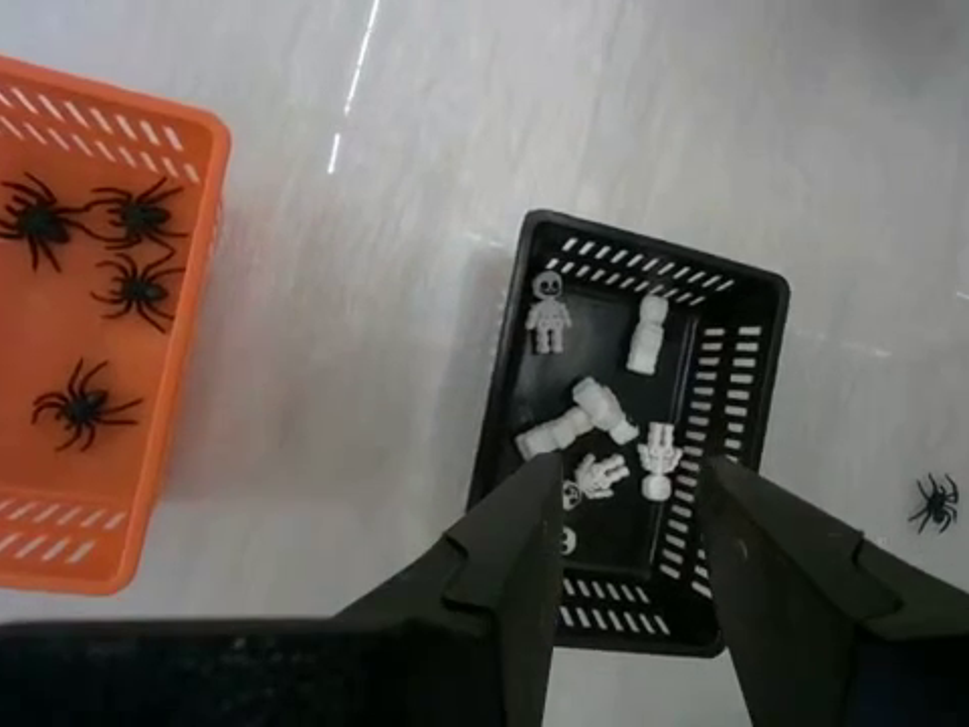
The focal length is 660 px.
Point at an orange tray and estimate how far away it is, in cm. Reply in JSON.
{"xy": [7, 520], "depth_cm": 21.6}
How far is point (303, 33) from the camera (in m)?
0.264
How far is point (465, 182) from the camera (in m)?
0.283
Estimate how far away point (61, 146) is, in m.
0.230
